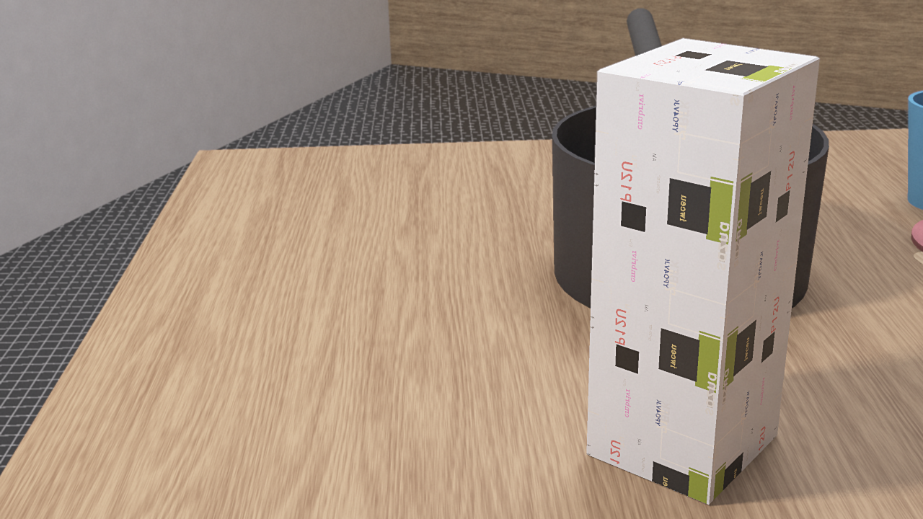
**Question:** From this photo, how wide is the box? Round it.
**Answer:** Somewhere near 4 inches.

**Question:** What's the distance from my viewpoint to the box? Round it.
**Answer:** Somewhere near 18 inches.

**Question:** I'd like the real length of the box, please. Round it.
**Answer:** I make the box about 8 inches.

